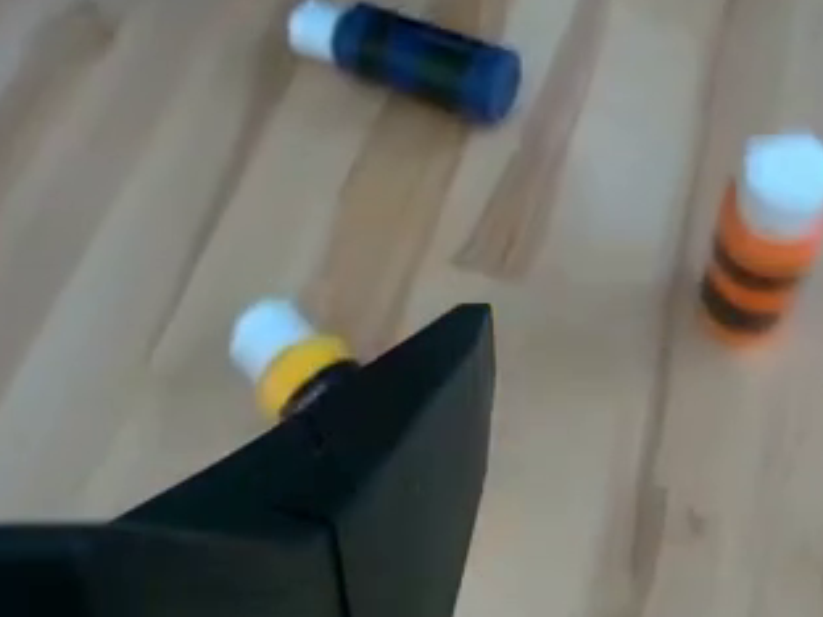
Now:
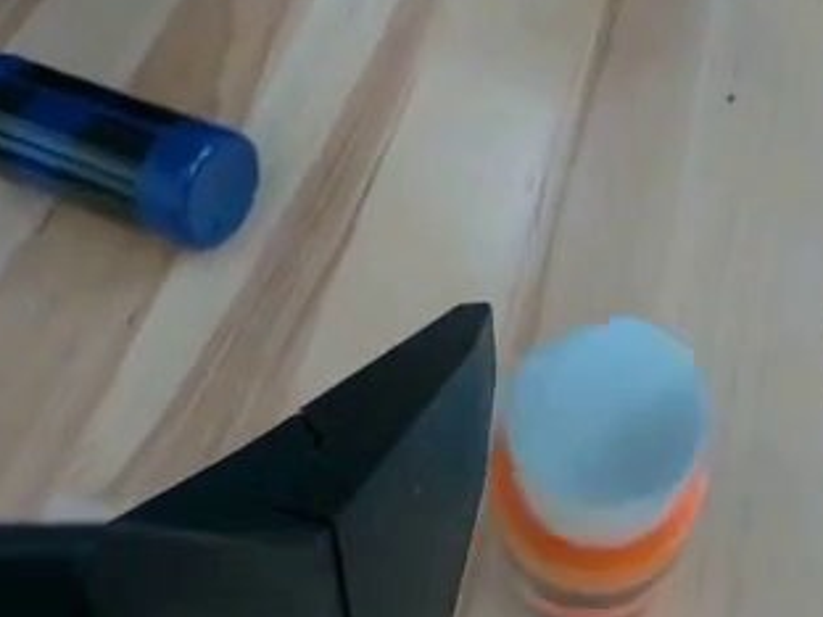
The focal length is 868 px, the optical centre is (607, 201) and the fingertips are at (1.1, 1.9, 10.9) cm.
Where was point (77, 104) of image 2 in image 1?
[421, 33]
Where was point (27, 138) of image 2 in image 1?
[392, 55]
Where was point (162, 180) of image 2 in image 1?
[478, 81]
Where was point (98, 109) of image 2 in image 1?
[434, 36]
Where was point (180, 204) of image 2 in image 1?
[487, 95]
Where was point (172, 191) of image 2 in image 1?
[484, 88]
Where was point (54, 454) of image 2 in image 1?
[419, 245]
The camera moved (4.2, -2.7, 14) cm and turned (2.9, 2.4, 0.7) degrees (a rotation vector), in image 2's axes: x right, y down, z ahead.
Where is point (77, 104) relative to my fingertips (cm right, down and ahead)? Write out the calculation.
Match in image 1: (421, 33)
Lens distortion: small
Without the rotation = (421, 33) rotated by (-2.9, -2.4, -0.7) degrees = (383, 79)
Disparity in x = 383 - 77 = 306 px
Pixels from centre = 383 - 607 = -224 px
Depth = (focal length * move right - pixels from centre * move ahead) / disparity = (868 * 4.2 - (-224) * 14) / 306 = (3645.6 - (-3136)) / 306 = 6781.6 / 306 = 22.2 cm
Right of the camera = (x - centre x) * depth / focal length = (77 - 607) * 22.2 / 868 = -13.6 cm
Down from the camera = (y - centre y) * depth / focal length = (104 - 201) * 22.2 / 868 = -2.5 cm
From the fingertips = (right, down, depth) - fingertips = (-13.6, -2.5, 22.2) - (1.1, 1.9, 10.9) = (-14.7, -4.4, 11.3) cm
Between the fingers? no
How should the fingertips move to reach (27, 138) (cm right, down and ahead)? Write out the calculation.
Match in image 1: (392, 55)
Lens distortion: small
Without the rotation = (392, 55) rotated by (-2.9, -2.4, -0.7) degrees = (353, 101)
Disparity in x = 353 - 27 = 326 px
Pixels from centre = 353 - 607 = -254 px
Depth = (focal length * move right - pixels from centre * move ahead) / disparity = (868 * 4.2 - (-254) * 14) / 326 = (3645.6 - (-3556)) / 326 = 7201.6 / 326 = 22.1 cm
Right of the camera ≈ -15.0 cm
Down from the camera ≈ -1.6 cm
From the fingertips = (right, down, depth) - fingertips = (-15.0, -1.6, 22.1) - (1.1, 1.9, 10.9) = (-16.1, -3.5, 11.2) cm
Between the fingers? no
